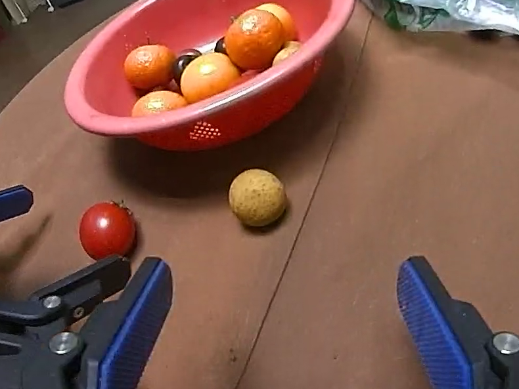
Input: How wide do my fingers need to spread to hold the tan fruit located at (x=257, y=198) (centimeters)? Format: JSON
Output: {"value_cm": 2.8}
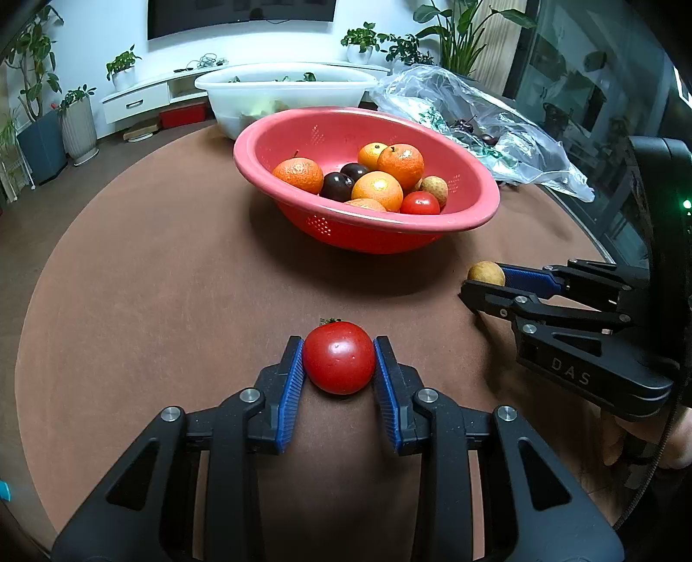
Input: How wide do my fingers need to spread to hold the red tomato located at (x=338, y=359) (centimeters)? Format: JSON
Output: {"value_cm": 3.1}
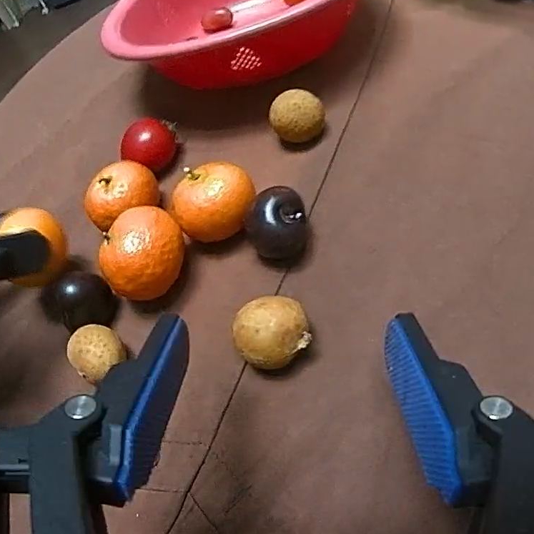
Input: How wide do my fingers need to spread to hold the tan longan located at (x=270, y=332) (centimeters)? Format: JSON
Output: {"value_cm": 2.7}
